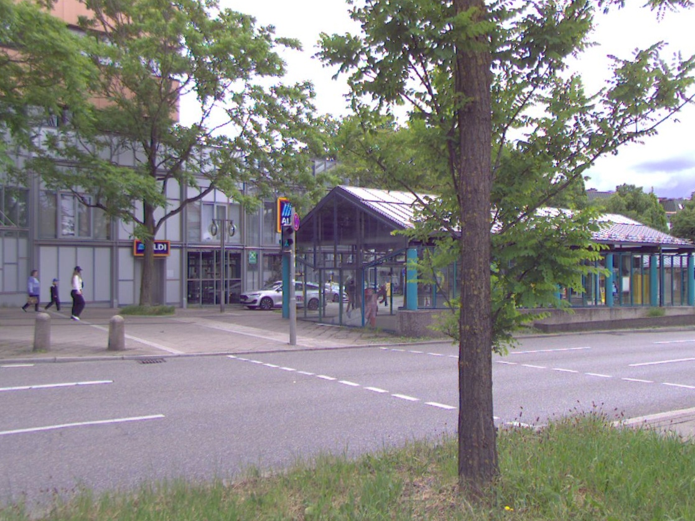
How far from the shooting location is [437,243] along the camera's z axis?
3.55m

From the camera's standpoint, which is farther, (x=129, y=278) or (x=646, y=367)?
(x=129, y=278)

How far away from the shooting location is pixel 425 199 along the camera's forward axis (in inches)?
147

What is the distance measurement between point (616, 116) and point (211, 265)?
97.0ft

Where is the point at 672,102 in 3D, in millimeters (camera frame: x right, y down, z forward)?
(1742, -816, 3293)

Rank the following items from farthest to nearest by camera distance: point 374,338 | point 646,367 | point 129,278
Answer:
point 129,278, point 374,338, point 646,367

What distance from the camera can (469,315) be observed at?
331 centimetres

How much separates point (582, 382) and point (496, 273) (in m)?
6.24

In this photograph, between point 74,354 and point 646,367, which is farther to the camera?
point 74,354

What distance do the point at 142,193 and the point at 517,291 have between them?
2032 cm

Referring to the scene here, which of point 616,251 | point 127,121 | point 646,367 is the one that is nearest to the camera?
point 646,367

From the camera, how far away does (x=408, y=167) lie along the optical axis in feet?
11.9

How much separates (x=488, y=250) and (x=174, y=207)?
23142 mm

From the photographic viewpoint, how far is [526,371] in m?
10.1

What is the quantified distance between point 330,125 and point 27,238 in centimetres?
2648

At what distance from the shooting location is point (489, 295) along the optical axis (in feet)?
12.1

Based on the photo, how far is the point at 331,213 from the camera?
67.3ft

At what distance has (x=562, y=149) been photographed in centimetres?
393

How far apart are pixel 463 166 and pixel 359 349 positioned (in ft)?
35.6

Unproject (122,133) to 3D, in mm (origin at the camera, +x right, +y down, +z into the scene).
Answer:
(-8513, -4619, 23266)

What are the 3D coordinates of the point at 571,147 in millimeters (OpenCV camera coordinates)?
(1419, -690, 3884)

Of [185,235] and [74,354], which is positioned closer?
[74,354]

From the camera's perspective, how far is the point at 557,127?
13.7ft
